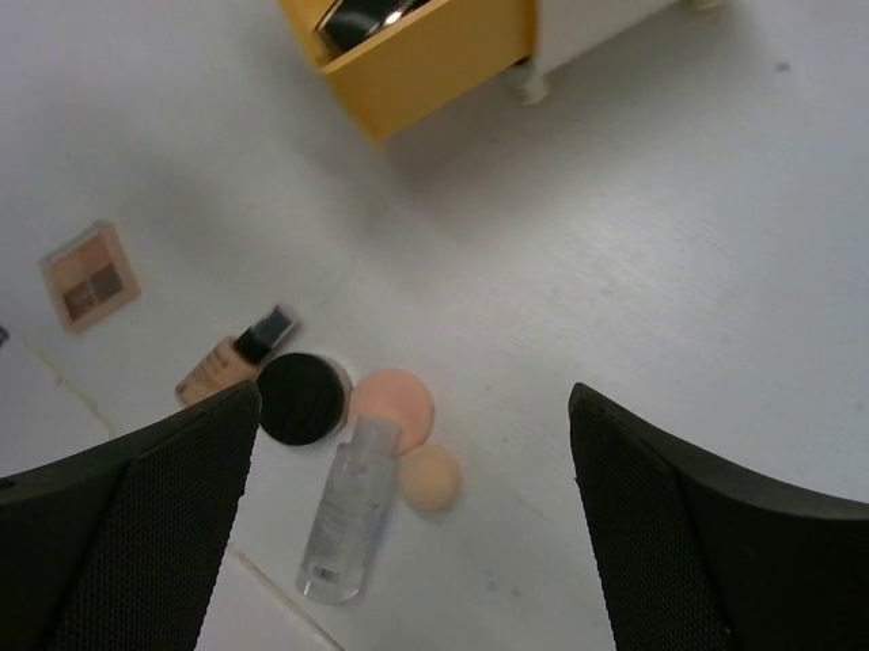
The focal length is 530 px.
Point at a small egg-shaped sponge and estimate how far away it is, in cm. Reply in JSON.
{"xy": [429, 474], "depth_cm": 31.3}
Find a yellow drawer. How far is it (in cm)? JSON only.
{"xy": [448, 46], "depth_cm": 22.7}
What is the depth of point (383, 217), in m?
0.379
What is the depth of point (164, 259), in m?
0.411
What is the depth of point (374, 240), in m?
0.379
